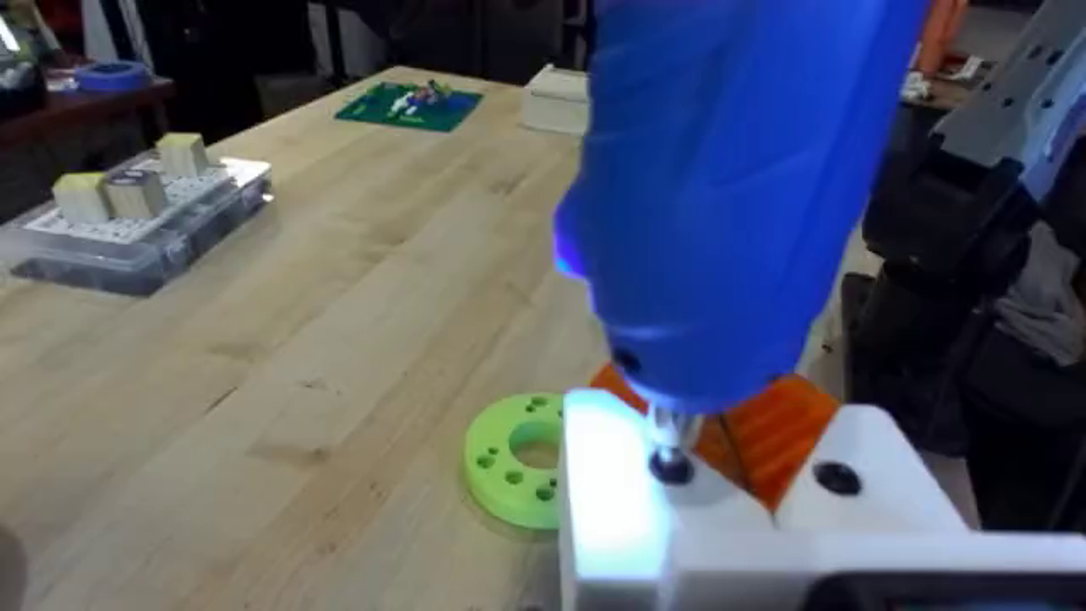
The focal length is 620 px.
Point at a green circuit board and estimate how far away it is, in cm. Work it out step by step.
Position in the image: (409, 106)
Endpoints: (359, 96), (472, 110)
Size in the image = √((472 - 359)² + (110 - 96)²) = 114 px
True size ≈ 16.1 cm
Depth = focal length × true size / size in the image = 620 × 16.1 / 114 = 87.6 cm
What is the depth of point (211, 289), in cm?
48.1
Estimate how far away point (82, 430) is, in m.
0.37
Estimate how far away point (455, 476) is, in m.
0.35
